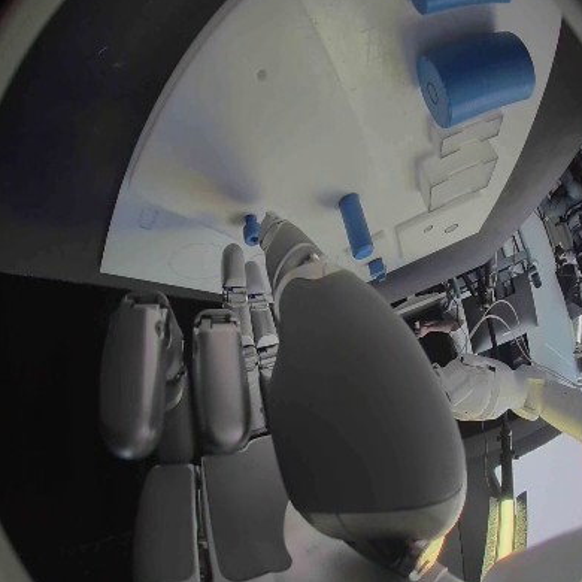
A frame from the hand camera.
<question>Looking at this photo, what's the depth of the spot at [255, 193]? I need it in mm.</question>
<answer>128</answer>
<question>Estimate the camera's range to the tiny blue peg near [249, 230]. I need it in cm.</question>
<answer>13.3</answer>
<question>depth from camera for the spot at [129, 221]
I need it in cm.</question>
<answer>12.8</answer>
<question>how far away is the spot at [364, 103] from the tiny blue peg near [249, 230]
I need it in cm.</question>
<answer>9.6</answer>
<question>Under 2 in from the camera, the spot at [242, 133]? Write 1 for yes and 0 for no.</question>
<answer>0</answer>
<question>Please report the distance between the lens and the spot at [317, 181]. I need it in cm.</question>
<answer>13.1</answer>
